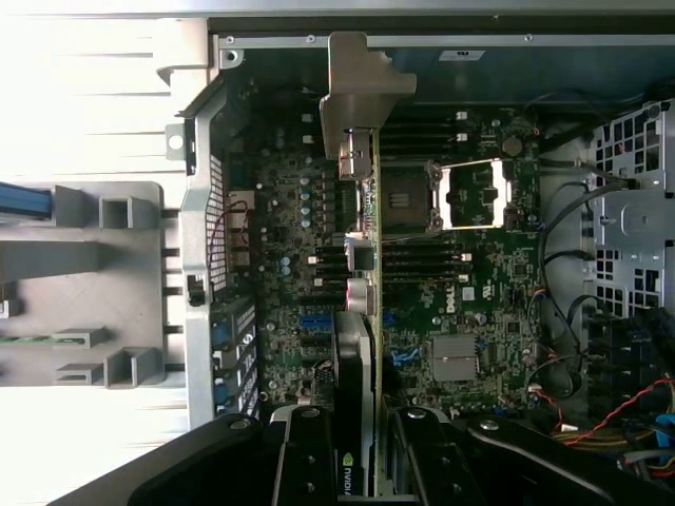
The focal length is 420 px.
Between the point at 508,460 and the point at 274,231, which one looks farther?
the point at 274,231

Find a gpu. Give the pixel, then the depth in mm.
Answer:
(359,349), 134 mm

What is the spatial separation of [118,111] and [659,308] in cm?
52.7

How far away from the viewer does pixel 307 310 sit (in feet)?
1.349

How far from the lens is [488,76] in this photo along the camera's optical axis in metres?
0.338

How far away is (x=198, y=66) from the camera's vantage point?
0.255 m

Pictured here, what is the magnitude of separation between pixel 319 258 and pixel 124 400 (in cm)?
25.0

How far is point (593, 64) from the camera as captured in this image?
30.4 cm

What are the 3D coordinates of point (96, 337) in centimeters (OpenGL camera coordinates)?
(-23.6, -7.9, -40.5)

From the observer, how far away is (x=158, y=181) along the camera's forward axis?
421 millimetres

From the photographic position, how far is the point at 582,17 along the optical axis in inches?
10.37

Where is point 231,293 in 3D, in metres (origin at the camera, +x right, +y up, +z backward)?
(-0.095, -0.032, -0.376)

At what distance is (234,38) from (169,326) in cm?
28.9

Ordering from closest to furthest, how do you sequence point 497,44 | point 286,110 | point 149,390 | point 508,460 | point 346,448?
point 508,460, point 346,448, point 497,44, point 286,110, point 149,390

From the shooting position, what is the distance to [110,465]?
16.71 inches

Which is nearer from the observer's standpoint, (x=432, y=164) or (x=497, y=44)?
(x=497, y=44)

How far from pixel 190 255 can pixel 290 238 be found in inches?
6.24

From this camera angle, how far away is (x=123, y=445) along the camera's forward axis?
42.4 centimetres
